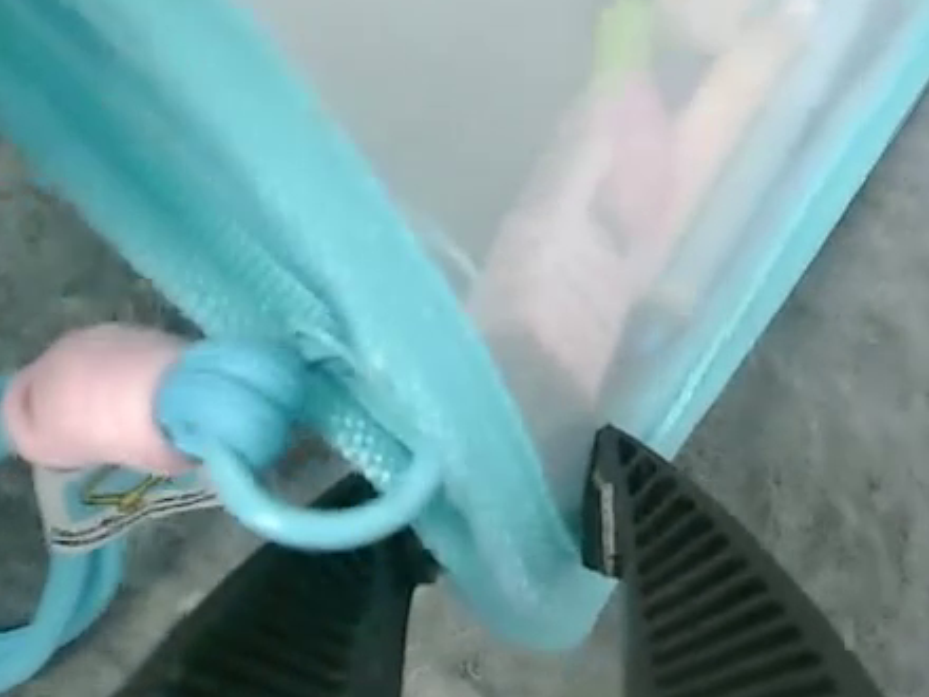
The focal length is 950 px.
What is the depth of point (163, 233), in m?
0.097
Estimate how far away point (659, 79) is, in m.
0.172
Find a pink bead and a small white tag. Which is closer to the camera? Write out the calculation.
Pink bead: at (77, 408), depth ≈ 10.4 cm
Small white tag: at (89, 503), depth ≈ 15.9 cm
Compare the depths: 10.4 < 15.9
Answer: pink bead
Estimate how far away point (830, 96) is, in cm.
19.5
